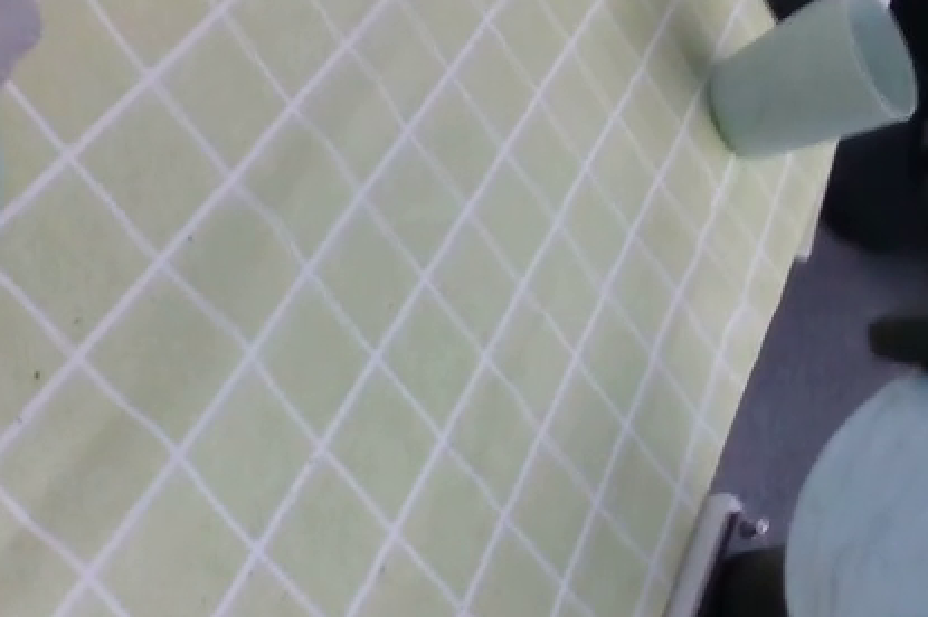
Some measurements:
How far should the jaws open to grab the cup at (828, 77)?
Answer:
66 mm
